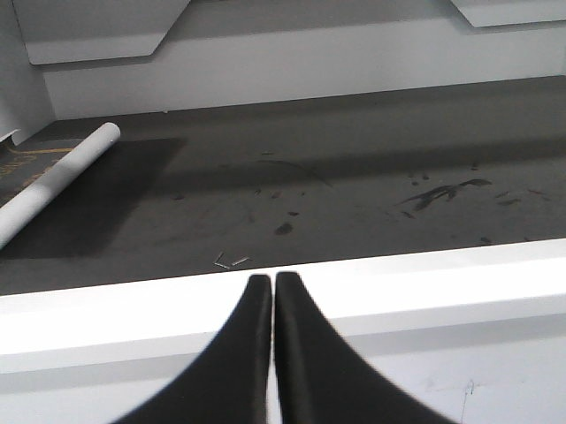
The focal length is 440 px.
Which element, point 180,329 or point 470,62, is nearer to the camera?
point 180,329

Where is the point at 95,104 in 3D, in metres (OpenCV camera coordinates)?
(-0.418, -0.207, 1.017)

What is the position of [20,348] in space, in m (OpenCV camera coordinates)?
(-0.180, 0.111, 0.309)

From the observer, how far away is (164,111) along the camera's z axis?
3.363ft

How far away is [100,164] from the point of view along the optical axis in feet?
2.32

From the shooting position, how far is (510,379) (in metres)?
0.37

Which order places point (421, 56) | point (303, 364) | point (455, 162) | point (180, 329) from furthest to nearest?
point (421, 56)
point (455, 162)
point (180, 329)
point (303, 364)

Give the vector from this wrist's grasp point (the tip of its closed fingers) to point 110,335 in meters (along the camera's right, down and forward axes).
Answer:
(-0.118, 0.073, 0.194)

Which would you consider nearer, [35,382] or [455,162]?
[35,382]

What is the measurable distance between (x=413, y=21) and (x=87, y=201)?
79.8cm

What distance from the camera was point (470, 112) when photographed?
0.82 meters

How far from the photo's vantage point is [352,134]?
0.75 m

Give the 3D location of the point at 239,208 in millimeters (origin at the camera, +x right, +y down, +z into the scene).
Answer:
(-41, 19, 519)

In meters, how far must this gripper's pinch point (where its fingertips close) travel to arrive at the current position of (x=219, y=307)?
0.22

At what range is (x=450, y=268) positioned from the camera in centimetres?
34.7

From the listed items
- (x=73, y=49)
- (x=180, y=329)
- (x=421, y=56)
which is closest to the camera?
(x=180, y=329)

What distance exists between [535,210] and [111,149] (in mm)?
655

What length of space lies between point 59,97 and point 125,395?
2.803 feet

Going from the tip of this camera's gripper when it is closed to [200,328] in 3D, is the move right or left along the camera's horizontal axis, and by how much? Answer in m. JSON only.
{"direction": "left", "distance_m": 0.054}

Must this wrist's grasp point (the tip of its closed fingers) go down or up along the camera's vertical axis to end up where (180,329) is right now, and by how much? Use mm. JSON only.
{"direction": "down", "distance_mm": 69}

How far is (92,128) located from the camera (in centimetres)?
93.5

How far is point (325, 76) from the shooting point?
1.02 meters

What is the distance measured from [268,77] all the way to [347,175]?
0.51 m

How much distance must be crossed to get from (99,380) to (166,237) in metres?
0.17

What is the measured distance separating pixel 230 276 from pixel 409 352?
15.6 centimetres

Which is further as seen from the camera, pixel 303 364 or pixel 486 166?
pixel 486 166

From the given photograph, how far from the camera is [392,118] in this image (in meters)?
0.82
